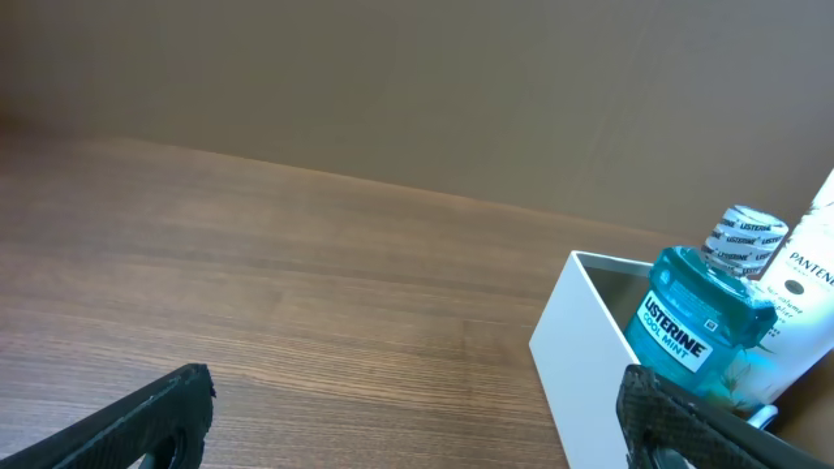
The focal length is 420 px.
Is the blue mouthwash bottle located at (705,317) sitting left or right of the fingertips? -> Right.
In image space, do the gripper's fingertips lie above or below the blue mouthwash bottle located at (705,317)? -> Below.
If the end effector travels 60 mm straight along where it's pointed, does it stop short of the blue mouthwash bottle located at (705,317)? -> Yep.
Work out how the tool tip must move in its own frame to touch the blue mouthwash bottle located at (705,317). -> Right by 178 mm / down by 86 mm / forward by 139 mm.
